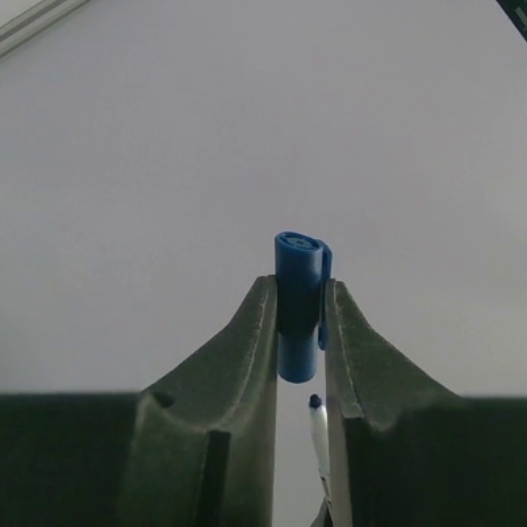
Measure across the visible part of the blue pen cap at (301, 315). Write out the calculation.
Actual size ~ 4.0 cm
Opposite edges: (301, 234), (301, 381)
Size in pixels = 381 - 234 = 147 px
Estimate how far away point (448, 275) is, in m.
0.87
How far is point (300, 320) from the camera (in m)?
0.14
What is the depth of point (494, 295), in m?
0.87
